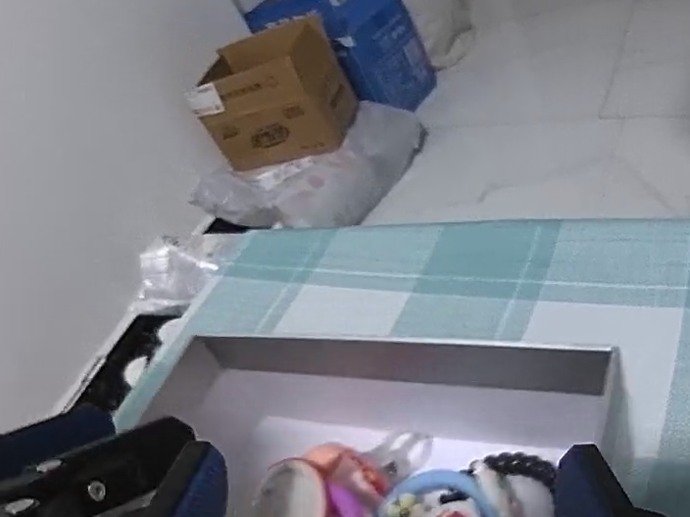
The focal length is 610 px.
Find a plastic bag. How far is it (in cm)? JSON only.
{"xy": [325, 191], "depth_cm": 107.9}
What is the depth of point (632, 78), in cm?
116.3
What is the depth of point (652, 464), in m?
0.198
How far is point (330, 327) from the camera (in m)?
0.322
